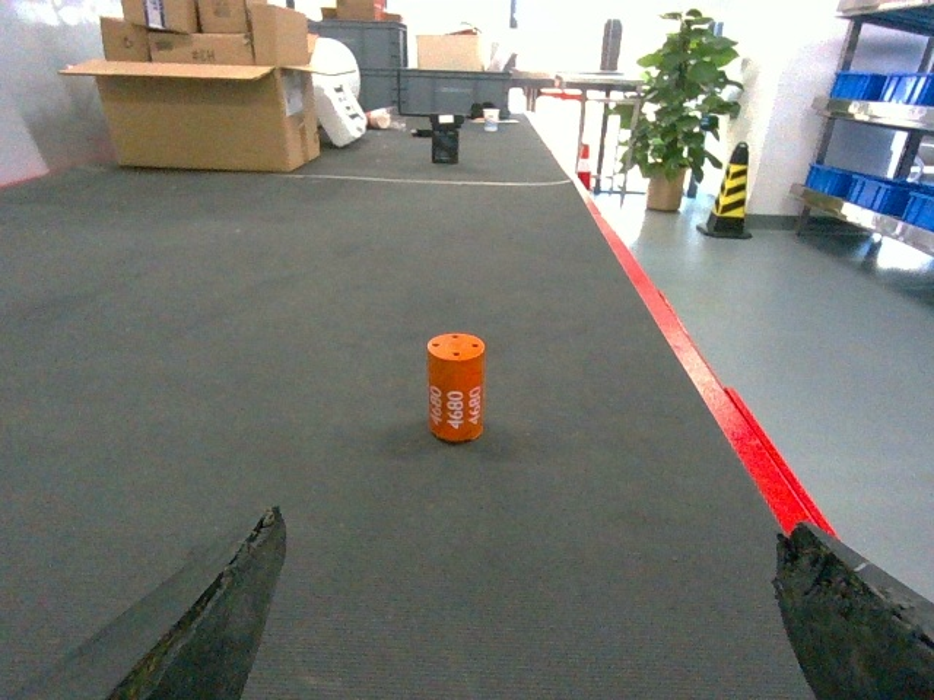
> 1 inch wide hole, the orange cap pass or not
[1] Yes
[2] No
2
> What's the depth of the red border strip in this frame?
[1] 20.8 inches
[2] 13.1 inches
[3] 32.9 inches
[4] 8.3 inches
1
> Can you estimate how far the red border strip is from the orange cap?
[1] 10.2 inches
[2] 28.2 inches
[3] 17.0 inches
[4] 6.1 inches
1
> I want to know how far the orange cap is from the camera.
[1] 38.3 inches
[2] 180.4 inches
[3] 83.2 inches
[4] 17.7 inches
4
